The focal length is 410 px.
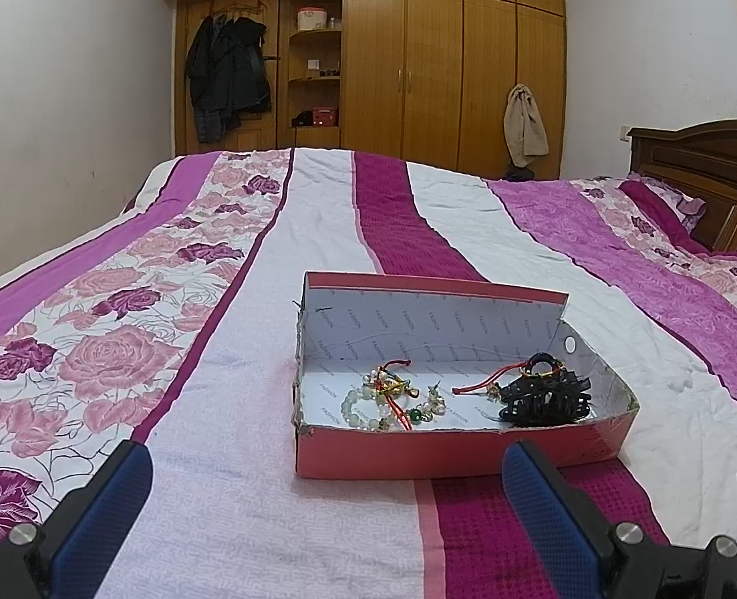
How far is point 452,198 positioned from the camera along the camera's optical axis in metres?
1.221

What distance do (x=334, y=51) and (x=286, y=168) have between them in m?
2.096

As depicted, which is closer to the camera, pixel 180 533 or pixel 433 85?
pixel 180 533

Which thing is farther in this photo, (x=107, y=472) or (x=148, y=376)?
(x=148, y=376)

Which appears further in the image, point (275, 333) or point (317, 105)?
point (317, 105)

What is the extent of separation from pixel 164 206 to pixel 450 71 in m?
2.222

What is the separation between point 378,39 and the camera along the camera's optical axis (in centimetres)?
232.1

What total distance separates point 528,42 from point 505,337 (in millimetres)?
2864

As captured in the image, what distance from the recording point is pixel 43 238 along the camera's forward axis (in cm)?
152.7

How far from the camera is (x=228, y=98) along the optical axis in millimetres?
2741

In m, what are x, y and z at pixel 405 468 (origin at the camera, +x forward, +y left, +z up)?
(0.249, -0.026, -0.109)

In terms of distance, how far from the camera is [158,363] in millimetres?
348

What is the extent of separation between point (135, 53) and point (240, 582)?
10.121ft

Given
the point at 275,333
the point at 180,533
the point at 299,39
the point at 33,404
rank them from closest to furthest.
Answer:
the point at 180,533 → the point at 33,404 → the point at 275,333 → the point at 299,39

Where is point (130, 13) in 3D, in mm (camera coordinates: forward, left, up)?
(1912, 1503, 1984)

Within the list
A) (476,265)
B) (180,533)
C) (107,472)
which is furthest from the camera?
(476,265)

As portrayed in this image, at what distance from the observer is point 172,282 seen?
1.671 feet

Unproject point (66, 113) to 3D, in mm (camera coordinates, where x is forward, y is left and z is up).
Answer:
(1557, 1535, 1029)

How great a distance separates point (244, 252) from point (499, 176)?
246.3 centimetres

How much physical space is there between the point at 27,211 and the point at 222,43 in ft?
6.644

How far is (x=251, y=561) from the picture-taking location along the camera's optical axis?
18.4 cm

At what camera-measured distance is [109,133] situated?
79.45 inches

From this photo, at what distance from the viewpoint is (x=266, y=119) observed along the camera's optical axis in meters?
2.947
